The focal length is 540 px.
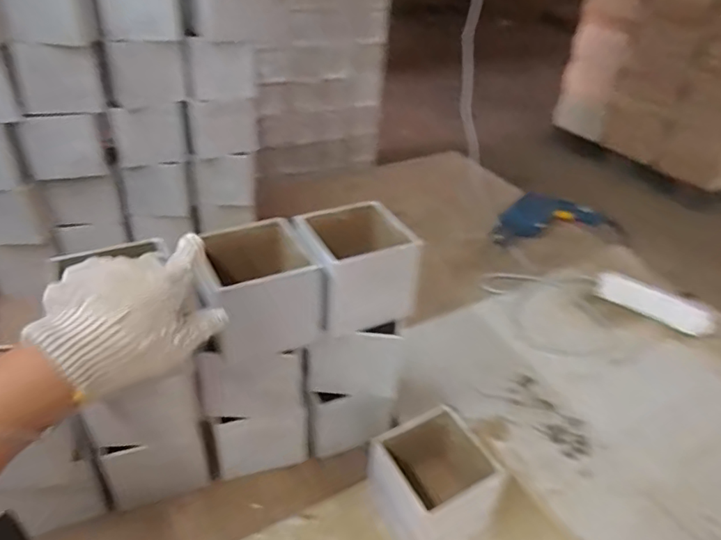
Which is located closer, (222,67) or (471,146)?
(222,67)

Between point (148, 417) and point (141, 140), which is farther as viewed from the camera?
point (141, 140)

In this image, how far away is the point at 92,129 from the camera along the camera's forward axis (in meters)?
0.899

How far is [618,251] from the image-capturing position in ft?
4.177

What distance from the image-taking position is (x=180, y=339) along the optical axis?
1.285 ft

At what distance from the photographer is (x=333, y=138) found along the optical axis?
1.976 meters

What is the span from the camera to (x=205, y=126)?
0.989 metres

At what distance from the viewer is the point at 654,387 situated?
0.888m

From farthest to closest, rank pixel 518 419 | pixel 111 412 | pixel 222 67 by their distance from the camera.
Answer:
pixel 222 67, pixel 518 419, pixel 111 412

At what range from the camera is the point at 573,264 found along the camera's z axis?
1.230m

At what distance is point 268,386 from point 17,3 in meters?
0.699

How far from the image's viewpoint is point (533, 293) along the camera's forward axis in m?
1.057

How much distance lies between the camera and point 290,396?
2.241 ft

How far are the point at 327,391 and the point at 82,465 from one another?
0.293m

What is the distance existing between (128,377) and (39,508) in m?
0.371

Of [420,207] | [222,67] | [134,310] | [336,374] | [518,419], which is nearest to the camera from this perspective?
[134,310]

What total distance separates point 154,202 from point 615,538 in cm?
91.1

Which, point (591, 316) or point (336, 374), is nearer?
point (336, 374)

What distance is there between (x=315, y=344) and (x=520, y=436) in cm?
36.4

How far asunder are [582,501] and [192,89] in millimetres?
882

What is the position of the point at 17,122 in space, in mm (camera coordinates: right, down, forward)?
(-535, -231, 836)

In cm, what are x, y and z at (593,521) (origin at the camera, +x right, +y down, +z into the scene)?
(30.0, 32.5, 69.9)

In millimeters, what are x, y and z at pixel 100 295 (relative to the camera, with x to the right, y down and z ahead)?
(-174, 17, 361)
